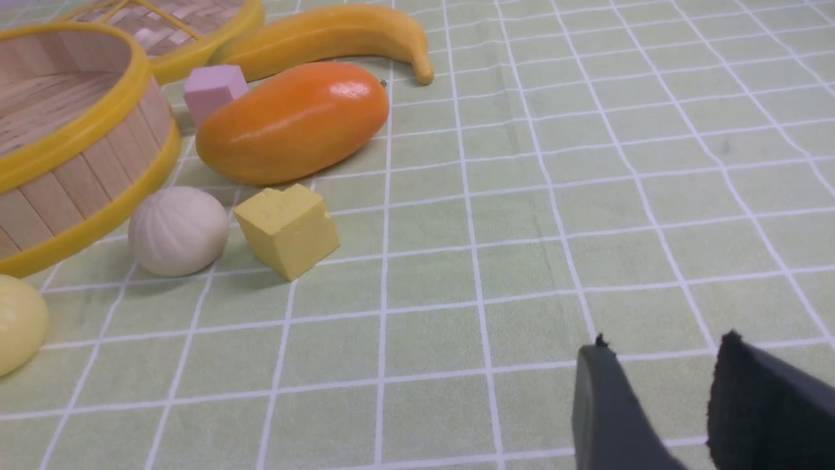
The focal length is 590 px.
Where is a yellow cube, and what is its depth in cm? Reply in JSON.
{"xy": [285, 220], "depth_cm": 29.3}
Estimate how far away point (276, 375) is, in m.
0.269
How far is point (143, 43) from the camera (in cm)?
51.0
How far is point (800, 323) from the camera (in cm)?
25.7
